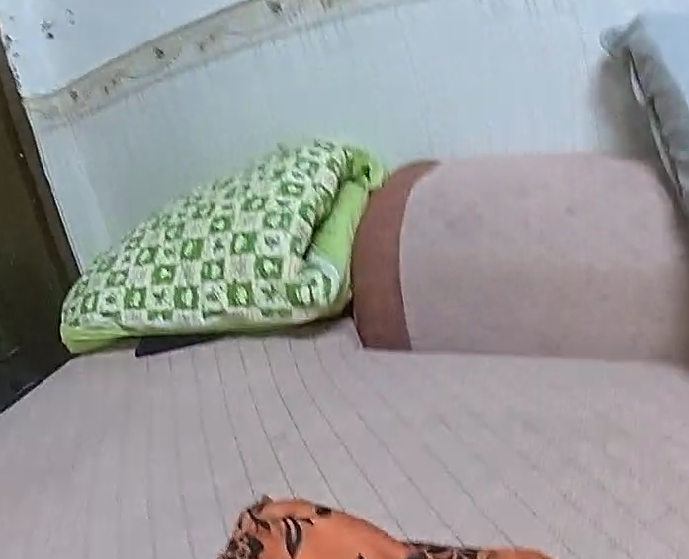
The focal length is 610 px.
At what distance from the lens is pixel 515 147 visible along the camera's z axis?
3.042 feet

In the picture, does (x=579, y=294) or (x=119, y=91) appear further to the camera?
(x=119, y=91)

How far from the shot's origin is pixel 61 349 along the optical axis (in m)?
1.270

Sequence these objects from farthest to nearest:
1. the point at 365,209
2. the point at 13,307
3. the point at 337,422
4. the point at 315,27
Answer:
the point at 13,307, the point at 315,27, the point at 365,209, the point at 337,422

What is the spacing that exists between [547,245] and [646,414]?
23.9cm

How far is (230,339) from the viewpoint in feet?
2.765

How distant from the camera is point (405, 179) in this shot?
2.845 feet

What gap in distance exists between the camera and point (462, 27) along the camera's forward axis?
35.37 inches

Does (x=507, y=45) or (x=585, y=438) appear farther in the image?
(x=507, y=45)

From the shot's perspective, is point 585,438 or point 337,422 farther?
point 337,422

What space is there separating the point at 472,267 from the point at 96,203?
96.9cm

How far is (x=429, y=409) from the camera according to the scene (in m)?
0.588

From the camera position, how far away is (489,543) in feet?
1.267

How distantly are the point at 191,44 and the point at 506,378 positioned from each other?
0.871 m

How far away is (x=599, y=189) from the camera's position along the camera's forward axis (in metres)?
0.687

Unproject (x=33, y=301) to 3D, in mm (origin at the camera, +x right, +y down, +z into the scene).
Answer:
(-677, 17, 1221)

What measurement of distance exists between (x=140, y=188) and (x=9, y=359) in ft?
1.530

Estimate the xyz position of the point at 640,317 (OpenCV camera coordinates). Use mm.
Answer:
(328, 23, 623)

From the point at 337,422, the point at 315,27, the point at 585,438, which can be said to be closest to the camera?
the point at 585,438

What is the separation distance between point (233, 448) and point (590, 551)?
355mm

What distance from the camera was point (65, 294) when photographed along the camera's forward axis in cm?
129.1

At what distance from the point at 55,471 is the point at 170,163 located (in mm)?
770

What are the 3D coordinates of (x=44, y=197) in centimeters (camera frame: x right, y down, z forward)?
(-65.7, -22.2, 125.7)
